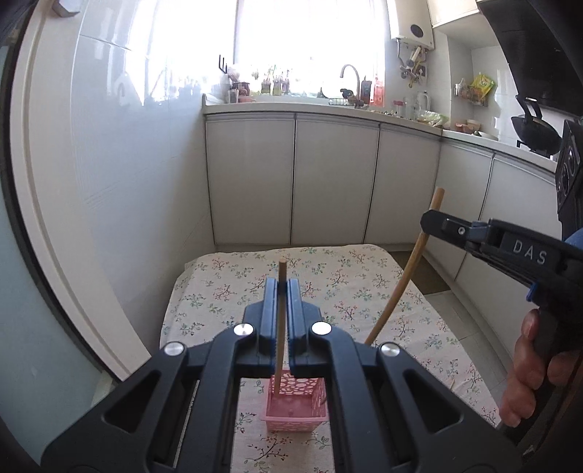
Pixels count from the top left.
### What's the distance from my viewpoint to the perforated pink plastic basket at (295, 411)?
Roughly 25.1 cm.

### Tell me the distance from the viewpoint to the surface at (187, 237).
Roughly 77.1 cm.

### Looking at this photo, what's the depth of the surface at (235, 316)?
Roughly 43.8 cm.

### The surface at (261, 159) — depth?
Roughly 94.9 cm.

### How far off is the surface at (106, 230) from whoever took this picture?
Roughly 33.1 cm.

### Is the surface at (452, 109) nearer to the camera than the surface at (115, 118), or the other way round?
The surface at (115, 118).

